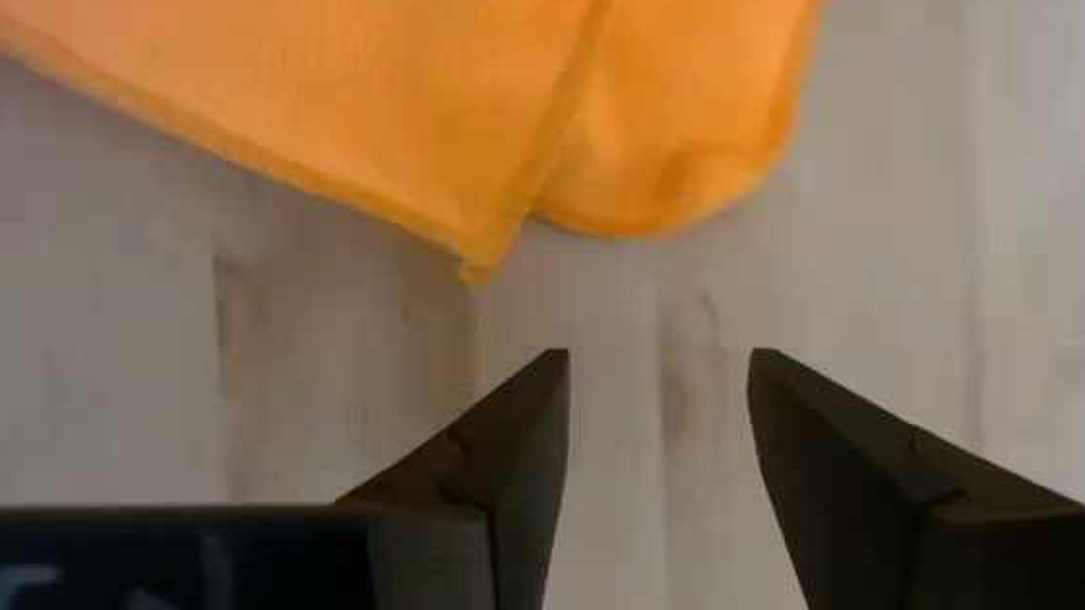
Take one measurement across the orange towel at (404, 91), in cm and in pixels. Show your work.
Real span ≈ 14.2 cm
Edge pixels: (90, 91), (791, 91)
Span in pixels = 791 − 90 = 701 px
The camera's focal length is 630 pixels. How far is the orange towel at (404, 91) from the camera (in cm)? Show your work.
Distance = focal length × real span ÷ span in pixels = 630 × 14.2 ÷ 701 = 12.8 cm
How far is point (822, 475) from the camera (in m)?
0.08
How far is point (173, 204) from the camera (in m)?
0.12
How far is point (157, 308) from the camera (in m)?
0.12
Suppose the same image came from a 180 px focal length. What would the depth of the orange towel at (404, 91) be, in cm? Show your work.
Distance = focal length × real span ÷ span in pixels = 180 × 14.2 ÷ 701 = 3.6 cm
